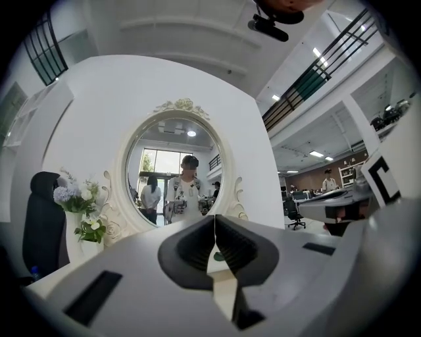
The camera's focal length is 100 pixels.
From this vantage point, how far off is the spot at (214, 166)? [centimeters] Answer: 49.9
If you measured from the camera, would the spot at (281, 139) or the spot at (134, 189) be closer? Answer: spot at (134, 189)
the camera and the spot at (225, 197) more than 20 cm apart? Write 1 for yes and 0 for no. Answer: 1
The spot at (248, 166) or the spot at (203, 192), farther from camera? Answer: spot at (248, 166)
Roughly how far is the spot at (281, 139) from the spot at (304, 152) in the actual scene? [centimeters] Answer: 206.7
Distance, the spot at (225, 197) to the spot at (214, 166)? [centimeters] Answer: 16.5
